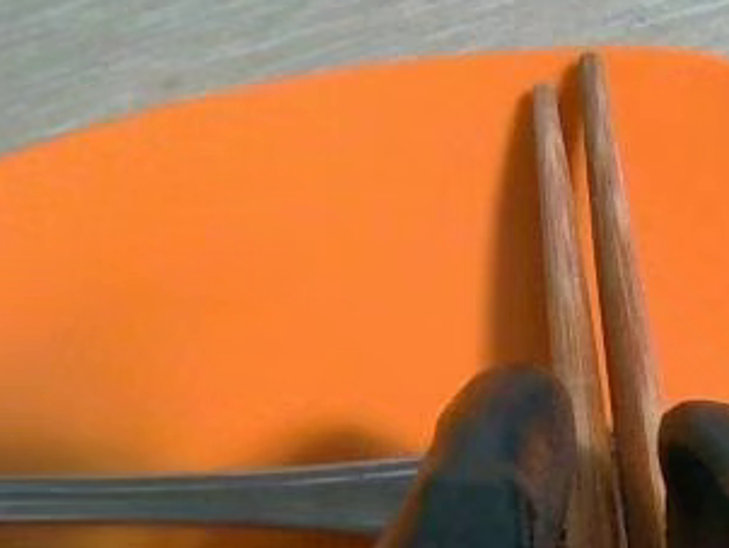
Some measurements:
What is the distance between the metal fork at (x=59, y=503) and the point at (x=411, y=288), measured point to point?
7 cm.
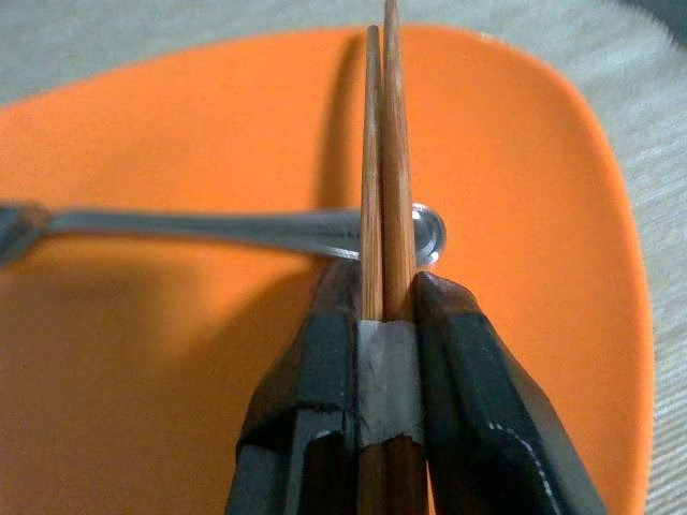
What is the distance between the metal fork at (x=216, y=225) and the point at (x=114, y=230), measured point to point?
4 cm.
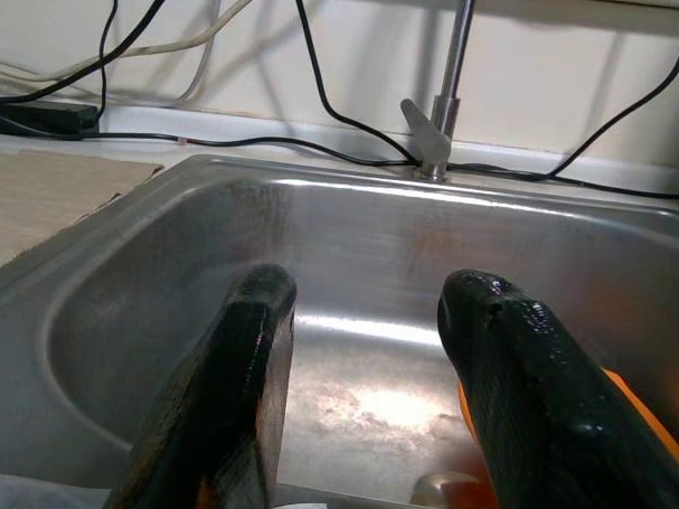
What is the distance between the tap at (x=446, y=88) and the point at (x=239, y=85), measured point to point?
24 cm.
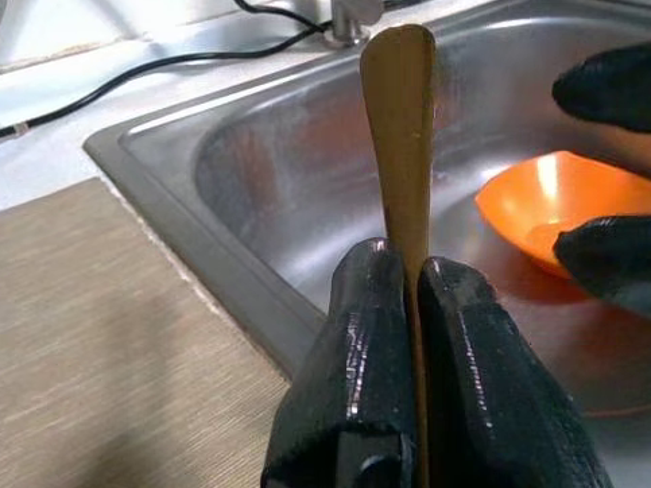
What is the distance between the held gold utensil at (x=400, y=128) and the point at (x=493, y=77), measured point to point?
52 cm.
